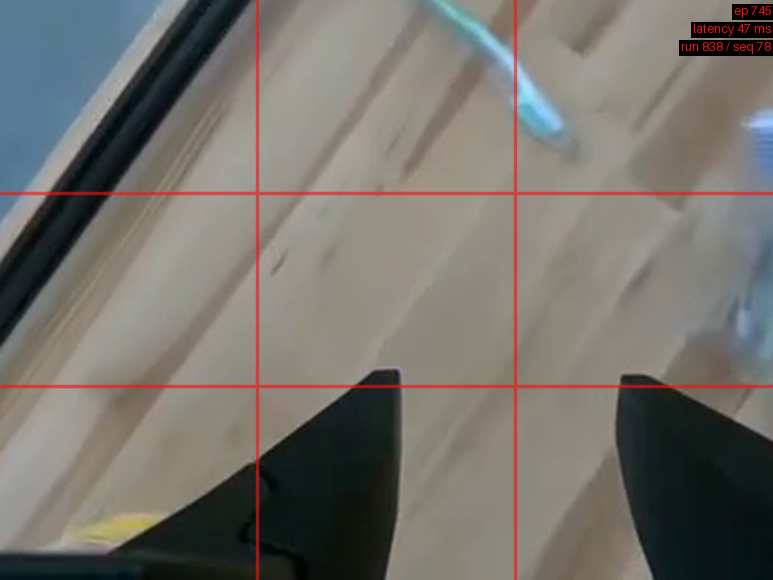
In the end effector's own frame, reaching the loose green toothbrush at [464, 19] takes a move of 0.1 centimetres to the left, 6.0 centimetres up and 34.2 centimetres forward.
